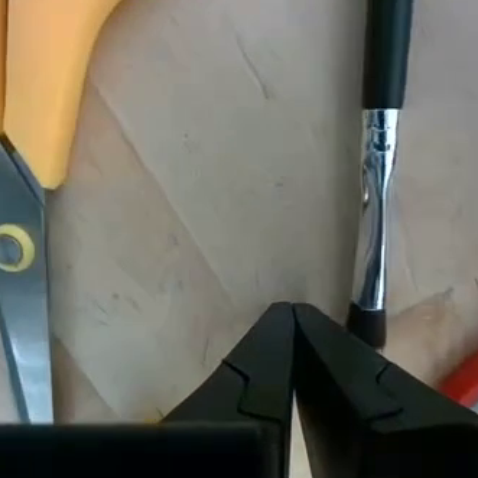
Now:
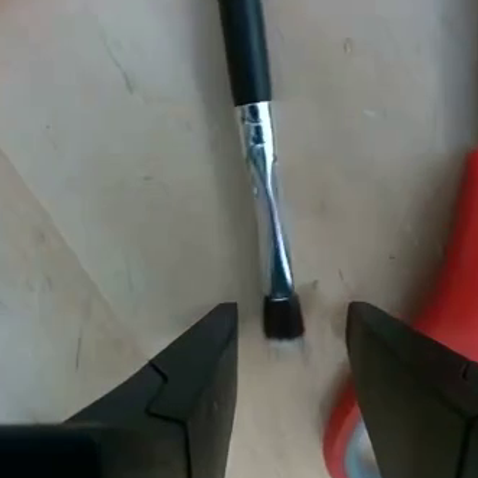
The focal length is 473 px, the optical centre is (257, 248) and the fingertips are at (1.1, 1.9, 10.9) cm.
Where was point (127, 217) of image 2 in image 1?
[256, 223]
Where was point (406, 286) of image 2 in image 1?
out of view
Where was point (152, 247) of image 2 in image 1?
[278, 252]
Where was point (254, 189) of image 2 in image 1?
[366, 197]
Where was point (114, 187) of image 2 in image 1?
[245, 193]
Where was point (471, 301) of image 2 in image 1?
out of view
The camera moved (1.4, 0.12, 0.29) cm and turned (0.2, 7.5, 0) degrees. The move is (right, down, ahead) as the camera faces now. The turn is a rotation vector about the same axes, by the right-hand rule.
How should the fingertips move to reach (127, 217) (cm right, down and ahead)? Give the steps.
Match in image 1: (256, 223)
Lens distortion: small
Corrected for the turn = (256, 223) rotated by (-0.2, -7.5, 0) degrees = (194, 224)
Parallax in x = 194 − 127 = 67 px
Pixels from centre = 194 − 257 = -63 px
Depth = (focal length × move right − pixels from centre × move ahead) ÷ parallax = (473 × 1.4 − (-63) × 0.29) ÷ 67 = (662.2 − (-18.27)) ÷ 67 = 680.47 ÷ 67 = 10.2 cm
Right of the camera = (x − centre x) × depth ÷ focal length = (127 − 257) × 10.2 ÷ 473 = -2.8 cm
Down from the camera = (y − centre y) × depth ÷ focal length = (217 − 248) × 10.2 ÷ 473 = -0.7 cm
From the fingertips = (right, down, depth) − fingertips = (-2.8, -0.7, 10.2) − (1.1, 1.9, 10.9) = (-3.9, -2.6, -0.7) cm
Would closing now pinch that exact spot? no
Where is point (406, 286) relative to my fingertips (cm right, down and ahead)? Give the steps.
Match in image 1: out of view, so can't triangulate
Depth by eye ≈ 10.5 cm
Right of the camera = (x − centre x) × depth ÷ focal length = (406 − 257) × 10.5 ÷ 473 = 3.3 cm
Down from the camera = (y − centre y) × depth ÷ focal length = (286 − 248) × 10.5 ÷ 473 = 0.8 cm
From the fingertips = (right, down, depth) − fingertips = (3.3, 0.8, 10.5) − (1.1, 1.9, 10.9) = (2.2, -1.1, -0.4) cm
Would closing now pinch that exact spot? maybe
